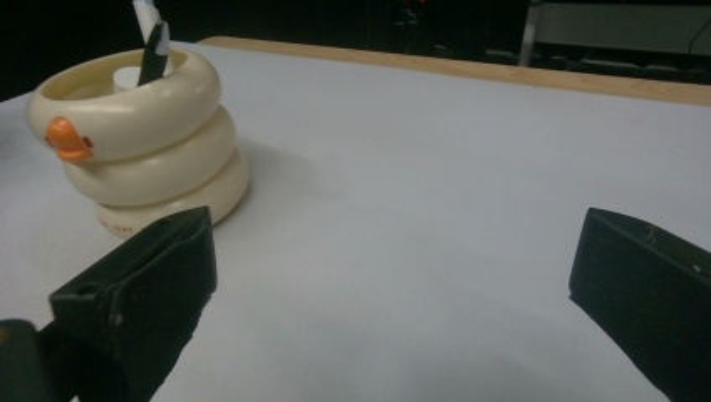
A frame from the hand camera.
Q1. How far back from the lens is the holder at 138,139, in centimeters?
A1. 18.4 centimeters.

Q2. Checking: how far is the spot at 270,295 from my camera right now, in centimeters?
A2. 19.9 centimeters.

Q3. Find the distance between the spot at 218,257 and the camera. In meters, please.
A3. 0.224 meters.

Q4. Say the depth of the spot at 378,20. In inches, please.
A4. 61.5 inches.

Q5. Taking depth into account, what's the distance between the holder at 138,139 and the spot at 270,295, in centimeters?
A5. 10.6 centimeters.

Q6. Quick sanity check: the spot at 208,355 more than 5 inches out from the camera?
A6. Yep.

